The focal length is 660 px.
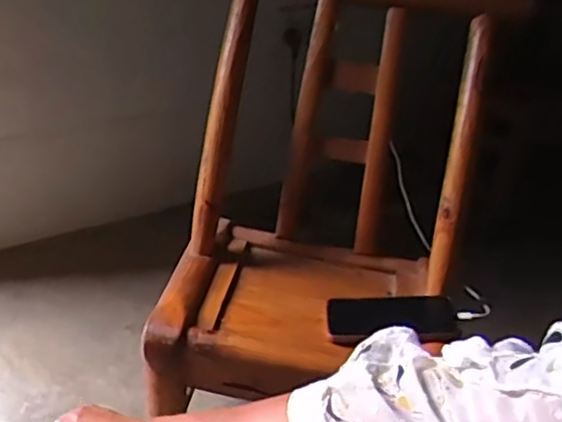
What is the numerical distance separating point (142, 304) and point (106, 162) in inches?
15.07

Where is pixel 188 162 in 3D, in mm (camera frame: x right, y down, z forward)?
(-213, -111, 1530)

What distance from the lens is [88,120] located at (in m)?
1.425

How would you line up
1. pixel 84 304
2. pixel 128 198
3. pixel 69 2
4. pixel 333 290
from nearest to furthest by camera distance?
pixel 333 290 < pixel 69 2 < pixel 84 304 < pixel 128 198

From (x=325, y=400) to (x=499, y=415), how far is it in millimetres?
124

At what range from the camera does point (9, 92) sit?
136.4cm

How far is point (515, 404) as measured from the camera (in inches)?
13.97

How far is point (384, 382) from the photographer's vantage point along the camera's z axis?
0.436m

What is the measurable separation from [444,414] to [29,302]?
1.080 m

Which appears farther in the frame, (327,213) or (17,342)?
(327,213)

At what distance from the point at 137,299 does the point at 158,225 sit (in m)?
0.277

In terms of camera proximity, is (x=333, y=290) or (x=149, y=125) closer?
(x=333, y=290)

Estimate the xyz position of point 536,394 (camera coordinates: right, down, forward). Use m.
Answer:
(0.133, 0.095, 0.346)

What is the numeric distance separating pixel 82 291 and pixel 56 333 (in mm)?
137

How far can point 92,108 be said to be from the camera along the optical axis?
139.7 cm

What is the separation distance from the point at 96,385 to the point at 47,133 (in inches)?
23.41

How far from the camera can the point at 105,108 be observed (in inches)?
54.61

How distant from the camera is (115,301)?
1.336m

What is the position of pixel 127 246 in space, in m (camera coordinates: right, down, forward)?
(-0.348, 0.080, 1.494)

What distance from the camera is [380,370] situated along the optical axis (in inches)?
18.06

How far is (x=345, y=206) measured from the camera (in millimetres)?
1546

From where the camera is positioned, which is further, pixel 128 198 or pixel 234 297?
pixel 128 198

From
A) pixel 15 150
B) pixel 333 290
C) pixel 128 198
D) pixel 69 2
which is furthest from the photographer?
pixel 128 198
